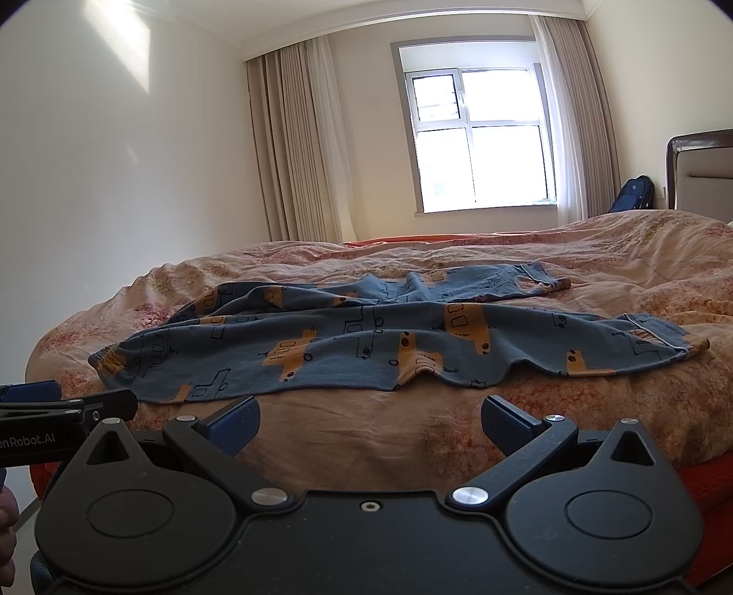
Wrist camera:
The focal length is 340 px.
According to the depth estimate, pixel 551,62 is 2.01 m from the camera.
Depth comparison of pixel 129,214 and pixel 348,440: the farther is pixel 129,214.
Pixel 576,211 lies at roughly 2.42 m from the camera.
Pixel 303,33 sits 2.20 m from the camera.
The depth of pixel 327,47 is 2.39 m.
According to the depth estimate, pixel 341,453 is 0.22 m from the camera.
